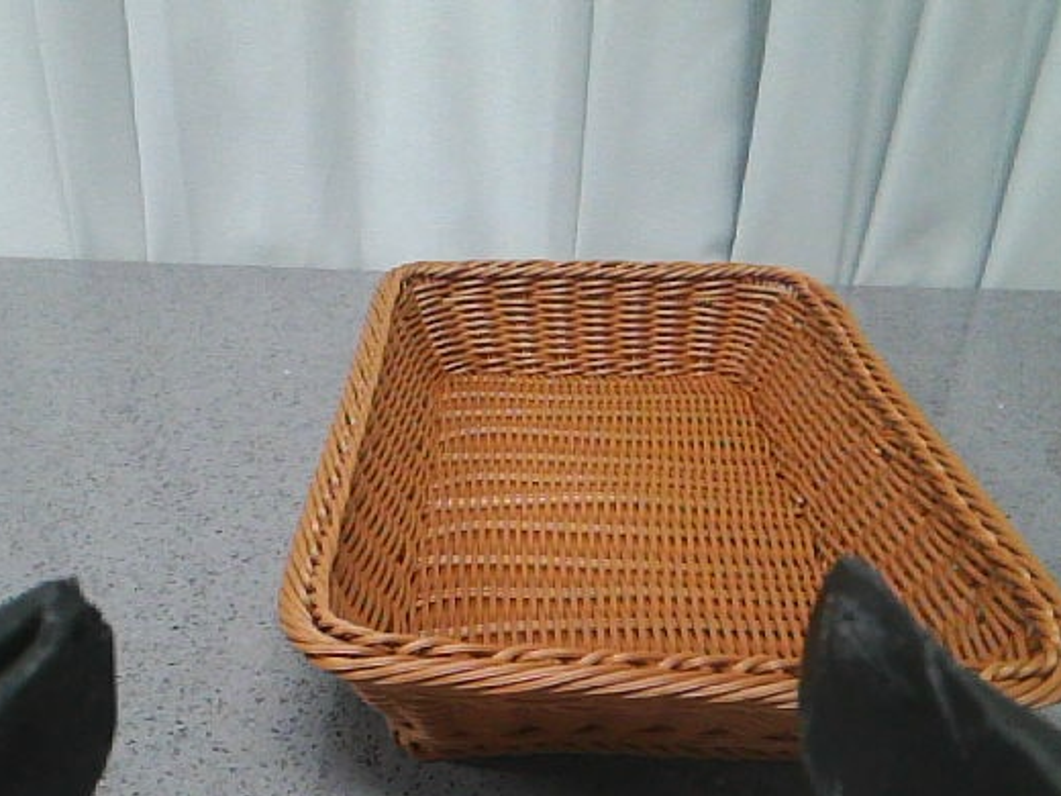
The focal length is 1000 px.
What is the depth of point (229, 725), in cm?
34.3
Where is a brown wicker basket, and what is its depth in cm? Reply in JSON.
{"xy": [647, 674], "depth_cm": 27.6}
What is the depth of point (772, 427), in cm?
50.8
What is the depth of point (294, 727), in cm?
34.3
